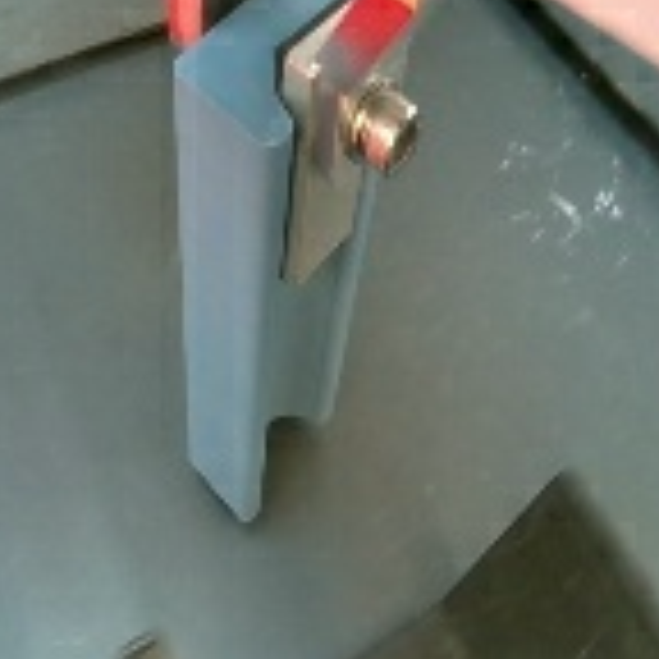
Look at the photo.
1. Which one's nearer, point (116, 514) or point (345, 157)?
Point (345, 157)
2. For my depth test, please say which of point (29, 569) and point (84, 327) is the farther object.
Point (84, 327)
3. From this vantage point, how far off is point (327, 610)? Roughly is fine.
19 centimeters
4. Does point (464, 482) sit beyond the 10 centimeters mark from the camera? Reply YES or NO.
YES
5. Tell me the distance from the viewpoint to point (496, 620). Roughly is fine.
18 centimeters
